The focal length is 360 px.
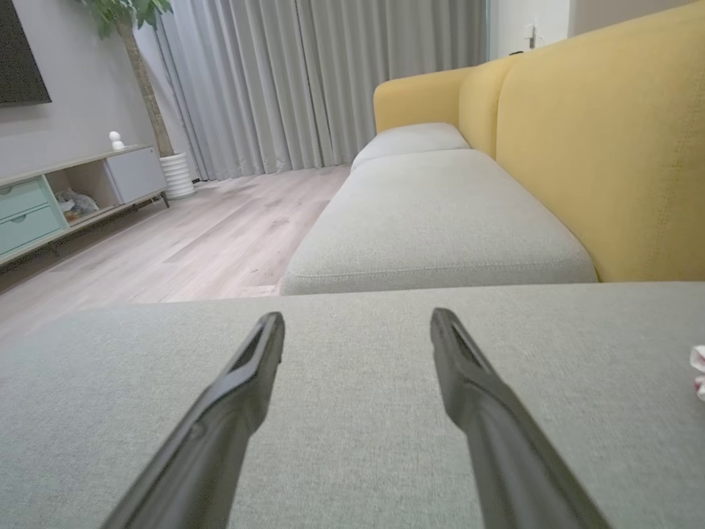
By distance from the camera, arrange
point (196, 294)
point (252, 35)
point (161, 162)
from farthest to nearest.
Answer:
point (252, 35), point (161, 162), point (196, 294)

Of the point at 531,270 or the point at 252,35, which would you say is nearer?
the point at 531,270

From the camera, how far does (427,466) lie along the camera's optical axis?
233mm

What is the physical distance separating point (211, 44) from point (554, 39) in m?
3.138

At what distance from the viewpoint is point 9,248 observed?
1.820 m

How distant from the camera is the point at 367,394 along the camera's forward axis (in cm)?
29.6

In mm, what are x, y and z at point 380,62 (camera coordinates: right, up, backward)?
(257, 1838, -3435)

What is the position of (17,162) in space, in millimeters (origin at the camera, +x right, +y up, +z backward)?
(-2067, 635, -2212)

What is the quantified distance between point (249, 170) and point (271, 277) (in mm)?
2821

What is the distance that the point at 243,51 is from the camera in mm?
3559

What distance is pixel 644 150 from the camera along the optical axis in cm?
51.3

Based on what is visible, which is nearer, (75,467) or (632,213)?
(75,467)

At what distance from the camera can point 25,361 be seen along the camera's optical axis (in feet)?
1.477

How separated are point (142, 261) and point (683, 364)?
2.149 meters

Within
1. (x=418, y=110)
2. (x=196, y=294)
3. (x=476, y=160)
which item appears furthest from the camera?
(x=418, y=110)

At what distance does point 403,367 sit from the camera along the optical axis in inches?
12.66

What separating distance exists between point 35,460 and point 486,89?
73.73 inches

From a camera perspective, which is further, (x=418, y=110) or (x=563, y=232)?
(x=418, y=110)

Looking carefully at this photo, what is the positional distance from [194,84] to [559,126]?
3851 millimetres

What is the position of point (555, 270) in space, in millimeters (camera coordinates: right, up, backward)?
(328, -9, -584)

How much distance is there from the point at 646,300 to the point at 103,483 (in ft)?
1.767

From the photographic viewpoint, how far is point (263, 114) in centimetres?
375.9

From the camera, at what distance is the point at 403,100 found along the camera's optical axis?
2.826 metres
